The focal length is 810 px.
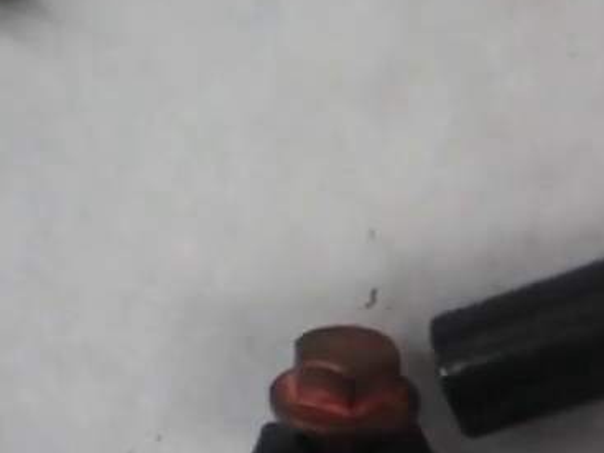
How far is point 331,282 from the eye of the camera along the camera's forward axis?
0.124 m

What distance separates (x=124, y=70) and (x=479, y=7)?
5.6 cm

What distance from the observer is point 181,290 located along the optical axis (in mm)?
131

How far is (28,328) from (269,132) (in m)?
0.054

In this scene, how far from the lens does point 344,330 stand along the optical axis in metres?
0.106

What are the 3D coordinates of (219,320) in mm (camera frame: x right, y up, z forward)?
(-13, -15, 130)

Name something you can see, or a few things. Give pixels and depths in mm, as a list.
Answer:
- black sleeve (575, 335): 101 mm
- copper bolt (343, 382): 98 mm

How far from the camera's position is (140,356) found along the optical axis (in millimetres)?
134

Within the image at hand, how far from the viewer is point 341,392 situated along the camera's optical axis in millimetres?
98

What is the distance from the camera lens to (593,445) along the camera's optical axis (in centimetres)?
11.7

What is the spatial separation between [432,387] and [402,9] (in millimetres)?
57

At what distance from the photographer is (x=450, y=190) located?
4.62 inches

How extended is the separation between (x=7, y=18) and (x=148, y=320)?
0.176 feet

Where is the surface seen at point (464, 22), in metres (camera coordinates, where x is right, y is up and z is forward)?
(0.023, 0.029, 0.114)

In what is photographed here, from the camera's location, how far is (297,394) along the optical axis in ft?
0.334

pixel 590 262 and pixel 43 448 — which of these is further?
pixel 43 448

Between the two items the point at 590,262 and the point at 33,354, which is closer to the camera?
the point at 590,262
